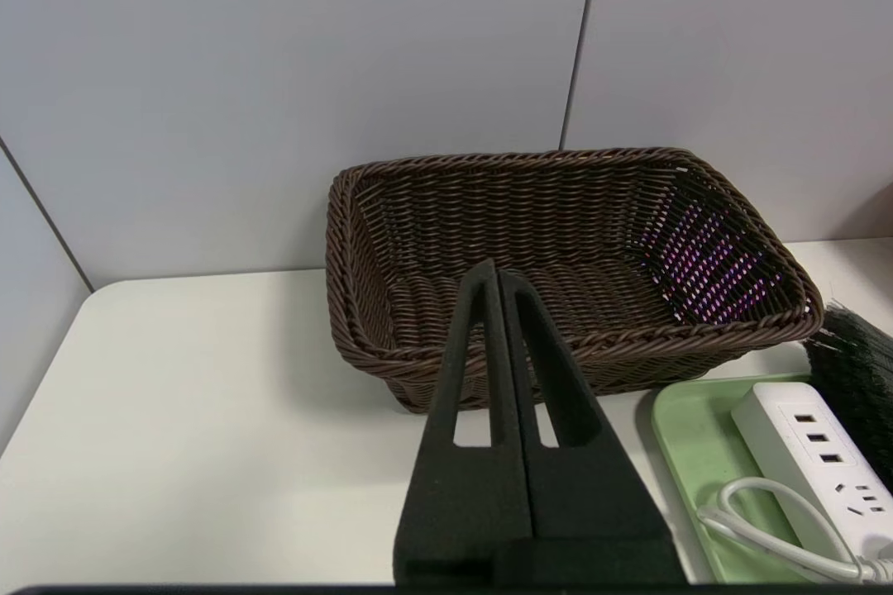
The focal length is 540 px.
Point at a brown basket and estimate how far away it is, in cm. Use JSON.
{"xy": [566, 249], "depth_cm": 46.9}
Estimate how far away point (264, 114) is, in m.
0.379
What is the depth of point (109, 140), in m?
0.378
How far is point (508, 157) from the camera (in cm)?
42.1
